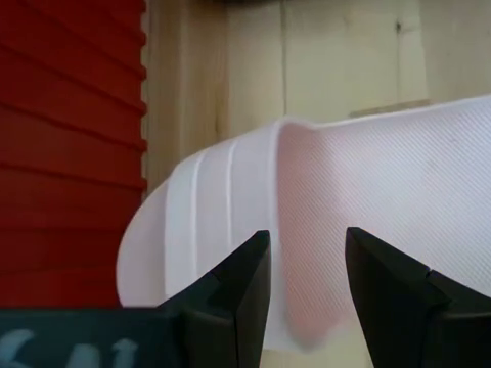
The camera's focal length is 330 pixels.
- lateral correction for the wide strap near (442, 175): right
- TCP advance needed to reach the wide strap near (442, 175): 4.0 centimetres
